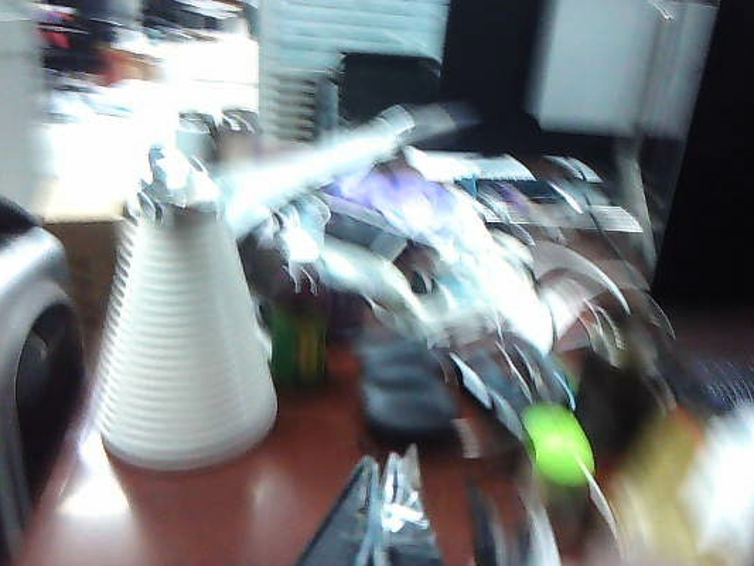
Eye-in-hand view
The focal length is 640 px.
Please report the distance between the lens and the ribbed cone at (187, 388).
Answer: 59 cm.
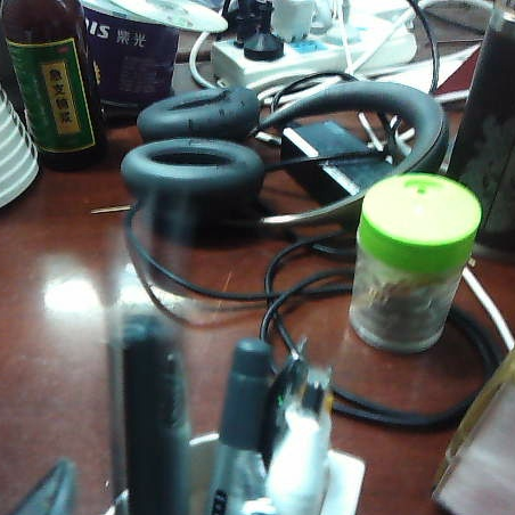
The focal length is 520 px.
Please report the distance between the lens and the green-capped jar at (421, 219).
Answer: 23 cm.
